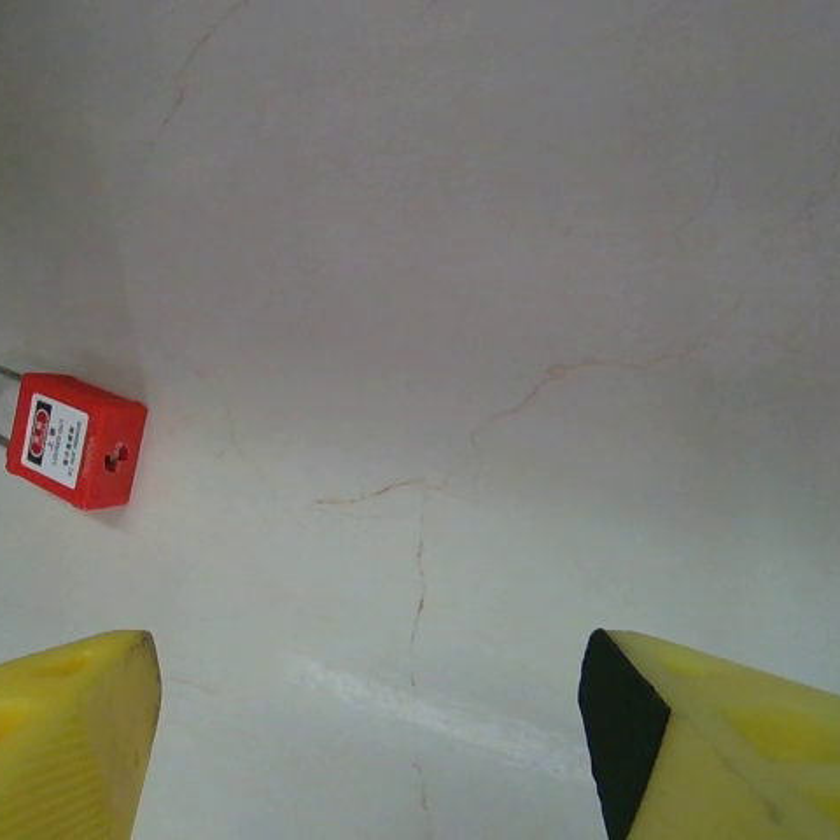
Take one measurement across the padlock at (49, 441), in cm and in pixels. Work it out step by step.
Physical size ≈ 4.0 cm
Edge pixels: (34, 483), (74, 378)
Size in the image = sqrt((74 - 34)^2 + (483 - 378)^2) = 112 px
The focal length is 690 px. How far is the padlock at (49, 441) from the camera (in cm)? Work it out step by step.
Depth = focal length * physical size / size in the image = 690 * 4.0 / 112 = 24.6 cm
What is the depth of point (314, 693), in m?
0.21
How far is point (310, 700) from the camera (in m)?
0.21
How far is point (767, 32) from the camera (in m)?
0.16
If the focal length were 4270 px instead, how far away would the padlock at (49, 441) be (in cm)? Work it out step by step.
Depth = focal length * physical size / size in the image = 4270 * 4.0 / 112 = 152.5 cm
